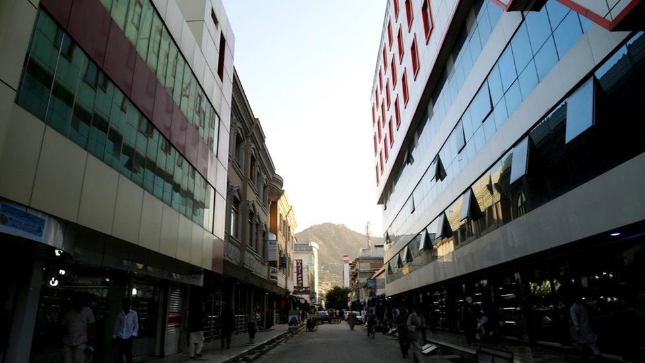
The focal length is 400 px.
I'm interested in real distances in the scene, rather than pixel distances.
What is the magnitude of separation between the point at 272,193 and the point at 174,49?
80.5ft

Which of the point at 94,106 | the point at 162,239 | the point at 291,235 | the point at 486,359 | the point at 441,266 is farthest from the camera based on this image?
the point at 291,235

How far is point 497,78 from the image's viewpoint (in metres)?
15.4

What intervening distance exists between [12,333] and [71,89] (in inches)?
179

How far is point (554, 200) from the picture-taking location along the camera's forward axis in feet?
38.3

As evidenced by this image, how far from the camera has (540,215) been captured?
12.5 meters

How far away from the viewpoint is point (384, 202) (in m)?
47.7

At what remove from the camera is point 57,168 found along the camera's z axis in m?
7.25

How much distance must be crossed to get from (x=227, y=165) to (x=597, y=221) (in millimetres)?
15659

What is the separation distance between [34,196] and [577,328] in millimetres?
11341

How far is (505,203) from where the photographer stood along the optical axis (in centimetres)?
1527

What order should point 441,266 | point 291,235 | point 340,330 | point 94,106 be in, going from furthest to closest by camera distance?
point 291,235 > point 340,330 > point 441,266 > point 94,106

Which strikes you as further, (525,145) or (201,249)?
(201,249)

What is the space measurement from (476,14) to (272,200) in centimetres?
2712

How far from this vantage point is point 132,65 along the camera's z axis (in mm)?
10391

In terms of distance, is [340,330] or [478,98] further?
[340,330]

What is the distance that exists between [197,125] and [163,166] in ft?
12.3

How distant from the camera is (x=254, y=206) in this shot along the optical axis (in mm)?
28766

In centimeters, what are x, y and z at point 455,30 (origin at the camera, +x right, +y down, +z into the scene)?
(648, -737, 1948)

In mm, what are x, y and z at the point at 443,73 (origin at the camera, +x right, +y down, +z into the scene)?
(6847, -6115, 22719)

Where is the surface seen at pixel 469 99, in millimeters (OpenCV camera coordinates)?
(6780, -3778, 18453)

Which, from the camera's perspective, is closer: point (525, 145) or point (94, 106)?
point (94, 106)

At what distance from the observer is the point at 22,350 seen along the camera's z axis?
698 cm
